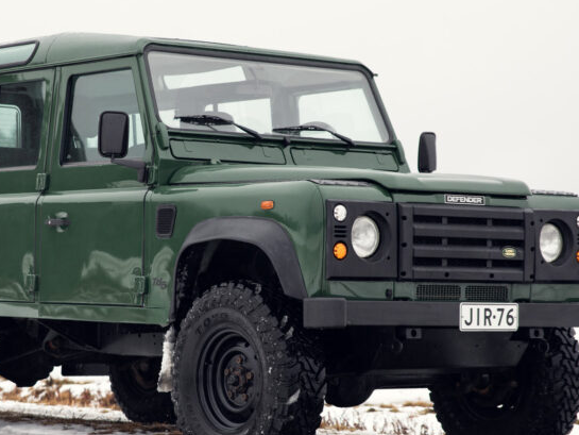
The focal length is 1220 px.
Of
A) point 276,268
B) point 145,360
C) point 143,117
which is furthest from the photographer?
point 145,360

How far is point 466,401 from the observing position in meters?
8.35

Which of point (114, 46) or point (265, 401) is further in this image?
point (114, 46)

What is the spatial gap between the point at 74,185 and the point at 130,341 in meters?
1.12

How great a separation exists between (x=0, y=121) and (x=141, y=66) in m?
1.64

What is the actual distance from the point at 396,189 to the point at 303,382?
46.3 inches

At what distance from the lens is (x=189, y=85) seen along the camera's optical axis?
8013 millimetres

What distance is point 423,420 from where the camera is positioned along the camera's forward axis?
1069 cm

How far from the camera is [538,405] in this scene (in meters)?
7.83

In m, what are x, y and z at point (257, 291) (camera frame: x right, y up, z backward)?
(-0.18, -0.41, -6.74)

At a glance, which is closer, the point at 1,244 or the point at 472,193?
the point at 472,193

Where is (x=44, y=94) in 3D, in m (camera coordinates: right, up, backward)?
(-1.73, 0.87, -8.55)

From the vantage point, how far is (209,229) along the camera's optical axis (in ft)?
22.7

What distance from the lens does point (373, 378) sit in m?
7.30

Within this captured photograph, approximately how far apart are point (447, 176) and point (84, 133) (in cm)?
254

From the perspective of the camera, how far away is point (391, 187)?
265 inches

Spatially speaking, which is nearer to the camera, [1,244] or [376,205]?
[376,205]

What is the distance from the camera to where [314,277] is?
6.44 meters

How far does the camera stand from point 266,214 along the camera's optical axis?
666 cm

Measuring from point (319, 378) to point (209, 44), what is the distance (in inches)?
108

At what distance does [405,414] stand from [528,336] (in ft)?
13.5

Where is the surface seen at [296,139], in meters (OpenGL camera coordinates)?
(0.05, 0.51, -8.13)

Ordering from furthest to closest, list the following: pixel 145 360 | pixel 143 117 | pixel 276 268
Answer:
pixel 145 360 → pixel 143 117 → pixel 276 268
